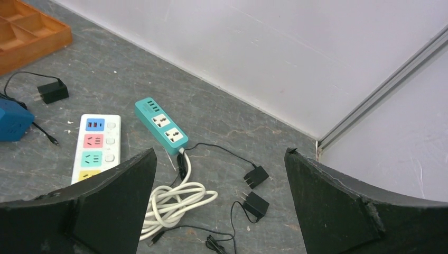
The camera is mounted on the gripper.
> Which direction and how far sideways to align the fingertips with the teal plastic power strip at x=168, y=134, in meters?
Roughly 0.12 meters left.
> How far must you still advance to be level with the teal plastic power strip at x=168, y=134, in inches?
Around 9 inches forward.
